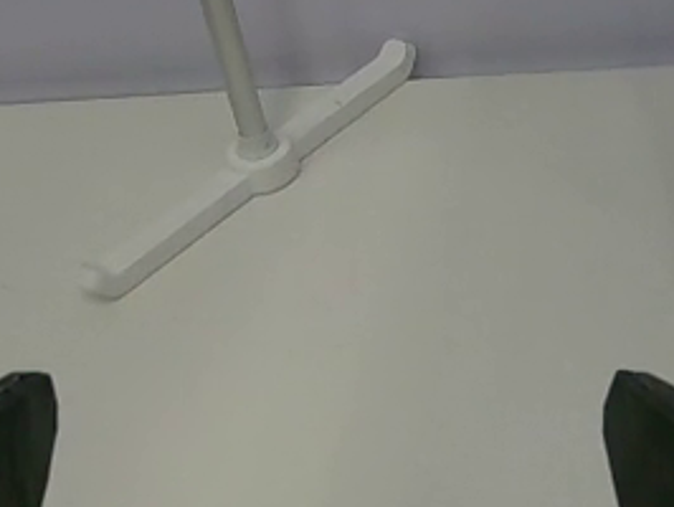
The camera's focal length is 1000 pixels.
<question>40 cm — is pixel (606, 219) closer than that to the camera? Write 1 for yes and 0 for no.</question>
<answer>0</answer>
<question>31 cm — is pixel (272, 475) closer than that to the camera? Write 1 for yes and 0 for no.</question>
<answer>0</answer>
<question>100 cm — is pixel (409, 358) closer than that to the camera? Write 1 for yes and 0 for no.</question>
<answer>1</answer>
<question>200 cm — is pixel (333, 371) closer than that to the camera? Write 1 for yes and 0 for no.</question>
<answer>1</answer>
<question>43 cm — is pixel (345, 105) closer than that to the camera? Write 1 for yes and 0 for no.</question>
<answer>0</answer>
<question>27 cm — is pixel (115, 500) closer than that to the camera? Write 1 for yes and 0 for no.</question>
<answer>0</answer>
